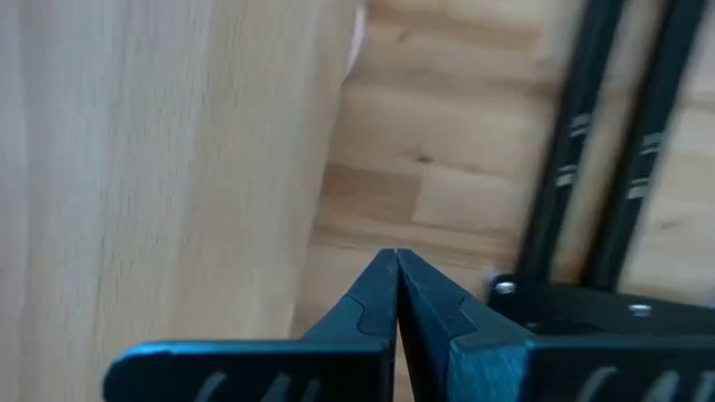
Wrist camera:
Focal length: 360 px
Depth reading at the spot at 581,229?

282 millimeters.

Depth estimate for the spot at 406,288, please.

85 millimeters.

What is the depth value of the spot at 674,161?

270 millimeters.

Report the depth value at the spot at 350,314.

66 millimeters.

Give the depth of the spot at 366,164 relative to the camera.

274 millimeters.

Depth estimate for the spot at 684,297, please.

290 millimeters.

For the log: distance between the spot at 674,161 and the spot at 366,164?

231 millimeters.

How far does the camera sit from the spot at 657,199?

276 millimeters.

